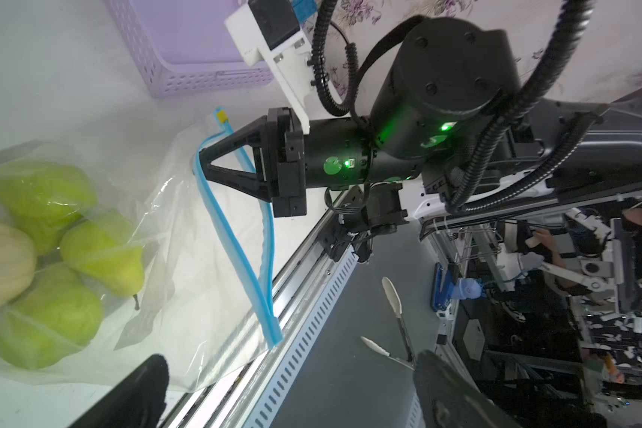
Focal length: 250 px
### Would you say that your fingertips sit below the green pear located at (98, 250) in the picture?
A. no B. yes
B

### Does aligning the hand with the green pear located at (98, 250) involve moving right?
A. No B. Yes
A

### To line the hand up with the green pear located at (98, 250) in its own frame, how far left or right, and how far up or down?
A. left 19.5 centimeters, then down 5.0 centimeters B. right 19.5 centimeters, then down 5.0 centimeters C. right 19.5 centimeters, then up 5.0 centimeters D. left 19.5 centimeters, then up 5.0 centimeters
A

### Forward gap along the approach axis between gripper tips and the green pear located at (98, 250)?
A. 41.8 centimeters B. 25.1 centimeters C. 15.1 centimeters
C

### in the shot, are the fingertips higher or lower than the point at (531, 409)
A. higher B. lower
A

